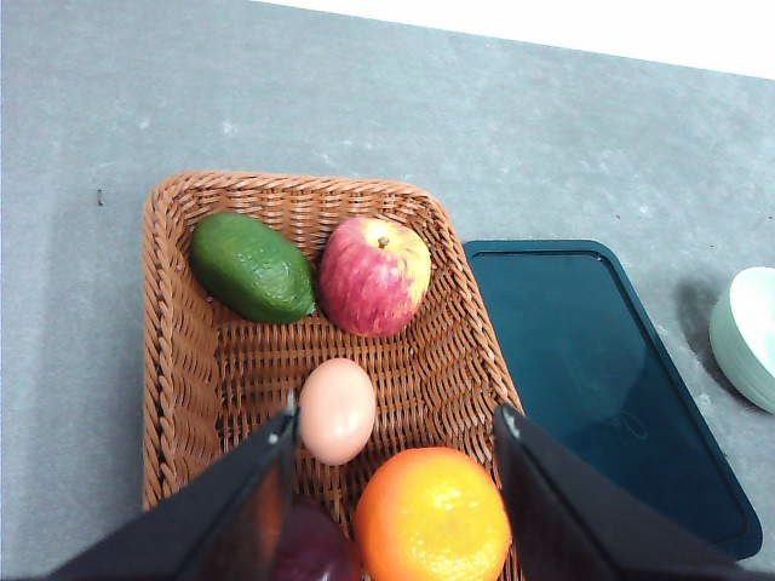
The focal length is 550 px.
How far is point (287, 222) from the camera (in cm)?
37.9
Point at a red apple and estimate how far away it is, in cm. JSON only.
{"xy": [374, 275], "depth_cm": 32.5}
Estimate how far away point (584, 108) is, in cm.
67.1
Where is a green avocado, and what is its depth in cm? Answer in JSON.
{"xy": [251, 265], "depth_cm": 32.2}
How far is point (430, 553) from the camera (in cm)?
25.2
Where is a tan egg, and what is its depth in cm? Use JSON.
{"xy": [336, 412], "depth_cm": 29.8}
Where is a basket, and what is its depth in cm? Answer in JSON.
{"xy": [164, 303], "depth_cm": 28.9}
